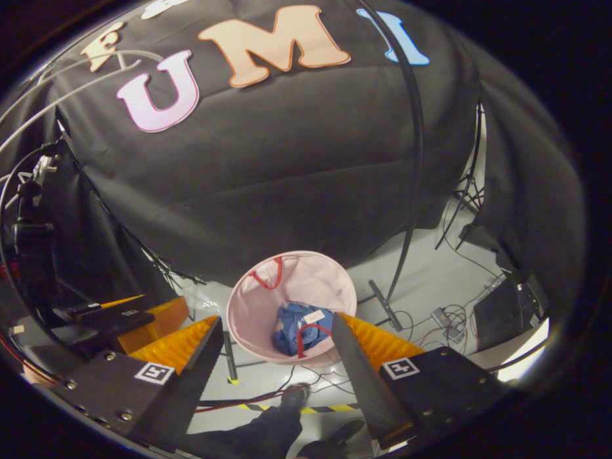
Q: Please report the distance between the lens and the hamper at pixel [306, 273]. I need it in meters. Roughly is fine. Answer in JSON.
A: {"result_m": 0.74}
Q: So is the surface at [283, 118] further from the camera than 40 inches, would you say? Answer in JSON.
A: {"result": false}
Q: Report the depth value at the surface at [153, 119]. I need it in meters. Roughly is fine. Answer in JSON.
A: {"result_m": 0.44}
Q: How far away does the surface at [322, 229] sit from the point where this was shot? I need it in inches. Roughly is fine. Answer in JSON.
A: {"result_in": 32}
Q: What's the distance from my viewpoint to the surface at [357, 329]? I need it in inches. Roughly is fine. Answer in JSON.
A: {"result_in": 5}
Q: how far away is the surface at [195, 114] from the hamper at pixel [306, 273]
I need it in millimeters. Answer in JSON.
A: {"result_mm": 714}
